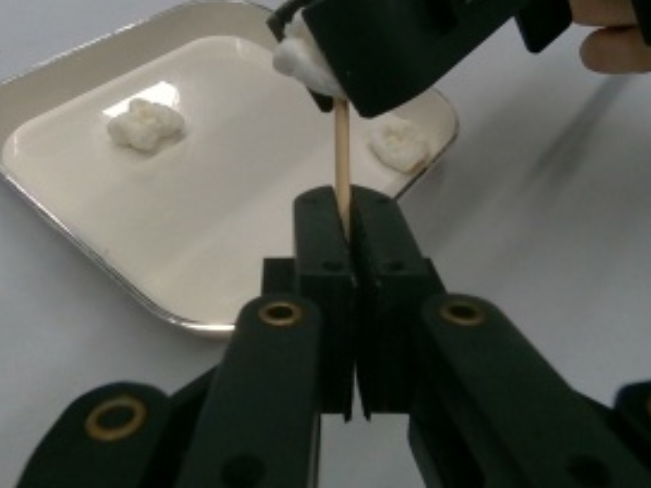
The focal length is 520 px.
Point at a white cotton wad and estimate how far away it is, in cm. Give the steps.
Pixel: (151, 123)
Opposite edges: (114, 118), (176, 135)
Size in the image = √((176 - 114)² + (135 - 118)²) = 64 px
True size ≈ 2.5 cm
Depth = focal length × true size / size in the image = 520 × 2.5 / 64 = 20.3 cm
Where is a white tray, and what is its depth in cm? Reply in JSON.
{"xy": [175, 214], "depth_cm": 18.7}
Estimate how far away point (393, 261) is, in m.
0.08
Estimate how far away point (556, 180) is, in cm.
21.6
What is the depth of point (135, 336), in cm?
15.5
